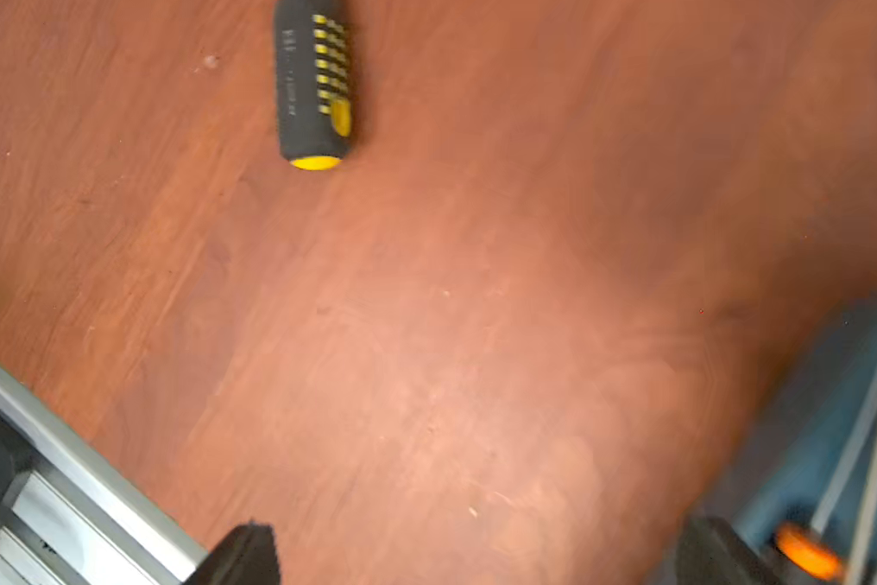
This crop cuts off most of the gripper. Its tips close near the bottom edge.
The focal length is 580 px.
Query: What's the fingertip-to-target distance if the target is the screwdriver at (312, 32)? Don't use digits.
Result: One hundred ninety-one millimetres.
